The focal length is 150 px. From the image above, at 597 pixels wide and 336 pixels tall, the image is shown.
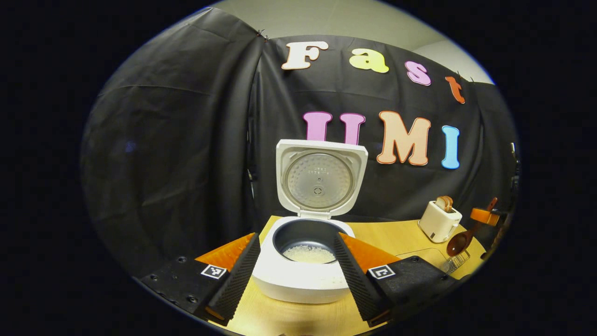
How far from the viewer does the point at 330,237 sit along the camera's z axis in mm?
405

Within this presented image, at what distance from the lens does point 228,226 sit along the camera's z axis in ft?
2.116

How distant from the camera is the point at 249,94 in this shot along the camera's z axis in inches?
24.86

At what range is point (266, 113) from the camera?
0.681 metres

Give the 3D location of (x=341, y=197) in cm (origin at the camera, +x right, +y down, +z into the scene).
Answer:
(12.1, 8.2, 40.1)

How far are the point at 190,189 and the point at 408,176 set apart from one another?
99.6 centimetres

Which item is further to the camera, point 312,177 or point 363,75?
point 363,75

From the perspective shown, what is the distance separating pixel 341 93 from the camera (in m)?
0.629

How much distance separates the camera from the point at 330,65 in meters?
0.597

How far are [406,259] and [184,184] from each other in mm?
555

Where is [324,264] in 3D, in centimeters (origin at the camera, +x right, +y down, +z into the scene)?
(5.1, 20.3, 23.2)

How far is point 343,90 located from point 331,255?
797mm

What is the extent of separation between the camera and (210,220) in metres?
0.518

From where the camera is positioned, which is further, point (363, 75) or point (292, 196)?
point (363, 75)

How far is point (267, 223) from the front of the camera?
0.614m

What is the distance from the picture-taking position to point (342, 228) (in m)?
0.381

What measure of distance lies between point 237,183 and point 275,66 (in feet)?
2.543

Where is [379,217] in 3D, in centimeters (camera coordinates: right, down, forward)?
(48.0, 30.8, 75.3)

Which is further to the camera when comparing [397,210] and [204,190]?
[397,210]

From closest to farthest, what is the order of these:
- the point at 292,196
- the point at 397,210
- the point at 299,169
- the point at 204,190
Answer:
1. the point at 299,169
2. the point at 292,196
3. the point at 204,190
4. the point at 397,210

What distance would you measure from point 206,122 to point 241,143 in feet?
0.738

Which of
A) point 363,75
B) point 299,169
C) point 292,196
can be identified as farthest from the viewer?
point 363,75

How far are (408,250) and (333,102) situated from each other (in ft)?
2.749
